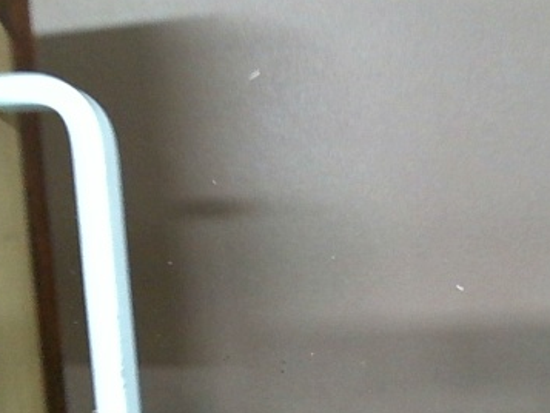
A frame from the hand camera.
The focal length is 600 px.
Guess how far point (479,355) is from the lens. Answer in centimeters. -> The camera is 28.6 centimeters from point (479,355).
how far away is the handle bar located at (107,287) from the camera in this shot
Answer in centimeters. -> Approximately 15.9 centimeters.
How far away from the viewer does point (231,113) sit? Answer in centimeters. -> Around 30.2 centimeters.
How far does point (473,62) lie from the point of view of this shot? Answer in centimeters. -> Estimated at 28.4 centimeters.
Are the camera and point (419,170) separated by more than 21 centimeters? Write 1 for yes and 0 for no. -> 1
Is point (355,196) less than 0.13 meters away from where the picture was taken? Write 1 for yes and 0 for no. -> 0
